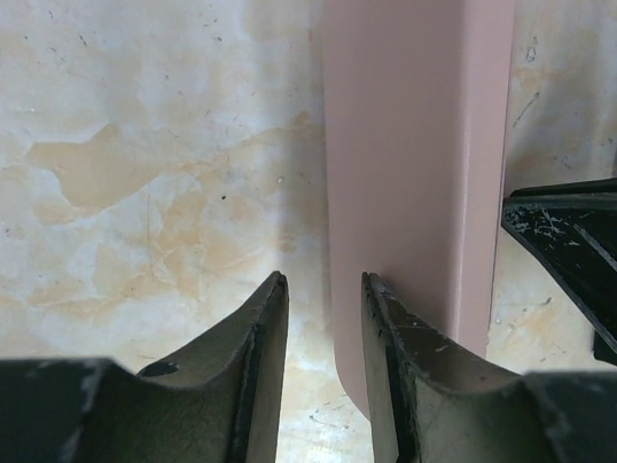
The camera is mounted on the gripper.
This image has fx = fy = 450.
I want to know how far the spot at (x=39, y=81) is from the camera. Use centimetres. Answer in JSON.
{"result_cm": 15.2}
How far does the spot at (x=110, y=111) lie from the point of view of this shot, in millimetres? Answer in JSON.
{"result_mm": 160}
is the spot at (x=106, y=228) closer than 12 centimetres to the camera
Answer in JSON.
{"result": false}
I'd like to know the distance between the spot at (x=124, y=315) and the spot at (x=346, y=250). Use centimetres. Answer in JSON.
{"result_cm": 9.4}
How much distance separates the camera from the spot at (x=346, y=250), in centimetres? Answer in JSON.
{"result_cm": 17.1}
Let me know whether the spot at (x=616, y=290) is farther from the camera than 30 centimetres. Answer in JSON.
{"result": false}
